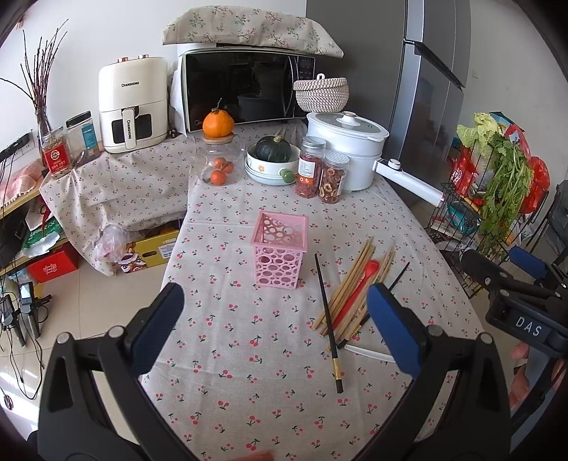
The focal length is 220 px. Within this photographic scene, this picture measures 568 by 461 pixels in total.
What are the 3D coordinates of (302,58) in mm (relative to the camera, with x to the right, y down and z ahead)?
(96, -557, 579)

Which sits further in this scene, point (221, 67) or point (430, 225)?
point (430, 225)

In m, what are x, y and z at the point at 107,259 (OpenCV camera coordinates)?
(-0.509, 0.109, 0.515)

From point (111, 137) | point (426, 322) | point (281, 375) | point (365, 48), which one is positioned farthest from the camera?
point (365, 48)

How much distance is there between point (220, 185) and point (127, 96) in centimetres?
39.6

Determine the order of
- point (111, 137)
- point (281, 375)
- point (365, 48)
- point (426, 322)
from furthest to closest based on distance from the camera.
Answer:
point (365, 48)
point (111, 137)
point (426, 322)
point (281, 375)

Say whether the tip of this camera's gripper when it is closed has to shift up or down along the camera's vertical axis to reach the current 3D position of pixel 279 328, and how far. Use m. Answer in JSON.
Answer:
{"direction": "down", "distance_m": 0.118}

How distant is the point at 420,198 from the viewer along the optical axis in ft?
3.691

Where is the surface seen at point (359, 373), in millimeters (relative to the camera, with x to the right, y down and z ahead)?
(118, 209, 233)

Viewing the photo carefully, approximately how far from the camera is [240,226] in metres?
0.455

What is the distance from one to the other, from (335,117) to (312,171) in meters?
0.206

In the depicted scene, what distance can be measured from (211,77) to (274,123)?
0.313 meters

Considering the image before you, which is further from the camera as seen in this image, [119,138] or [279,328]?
[119,138]

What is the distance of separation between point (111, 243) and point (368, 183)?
77.3cm

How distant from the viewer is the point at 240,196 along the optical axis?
534 millimetres

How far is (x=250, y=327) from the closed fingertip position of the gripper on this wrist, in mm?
201

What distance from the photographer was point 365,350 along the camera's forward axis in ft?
0.846

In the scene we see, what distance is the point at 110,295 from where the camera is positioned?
593 millimetres

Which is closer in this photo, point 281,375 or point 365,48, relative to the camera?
point 281,375

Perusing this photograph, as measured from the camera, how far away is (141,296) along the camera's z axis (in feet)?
2.034

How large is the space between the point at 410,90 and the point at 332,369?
2.585 feet

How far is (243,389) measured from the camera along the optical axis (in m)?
0.216

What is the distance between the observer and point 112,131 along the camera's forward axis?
473 mm

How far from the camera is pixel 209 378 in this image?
0.222 metres

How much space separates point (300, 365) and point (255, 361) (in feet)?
0.198

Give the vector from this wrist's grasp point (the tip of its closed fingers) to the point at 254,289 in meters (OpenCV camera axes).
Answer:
(-0.032, 0.074, 0.214)

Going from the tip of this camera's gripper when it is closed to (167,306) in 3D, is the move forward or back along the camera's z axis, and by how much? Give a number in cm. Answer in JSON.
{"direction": "back", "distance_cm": 4.5}
